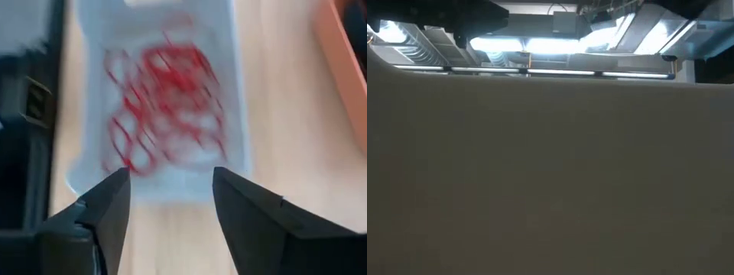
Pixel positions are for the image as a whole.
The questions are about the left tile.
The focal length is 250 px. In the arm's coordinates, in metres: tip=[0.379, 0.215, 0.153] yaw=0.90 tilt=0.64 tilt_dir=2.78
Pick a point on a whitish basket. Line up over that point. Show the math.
Whitish basket: pixel (156, 115)
Where the gripper would land: (191, 191)
Offset right in the image ≈ -0.034 m
Offset up in the image ≈ 0.080 m
Image right, in the arm's axes = (cos(yaw), sin(yaw)) = (cos(0.90), sin(0.90)) = (0.622, 0.783)
Image up, in the arm's axes = (-sin(yaw), cos(yaw)) = (-0.783, 0.622)
Move = offset right × image right + offset up × image up = -0.034 × (0.622, 0.783) + 0.080 × (-0.783, 0.622) = (-0.084, 0.023) m
Goal = tip + move = (0.379, 0.215) + (-0.084, 0.023) = (0.295, 0.238) m
Distance to move = √((-0.084)² + 0.023²) = 0.087 m
Lined up before moving (within 0.02 m)? 0.087 ≥ 0.02, so no
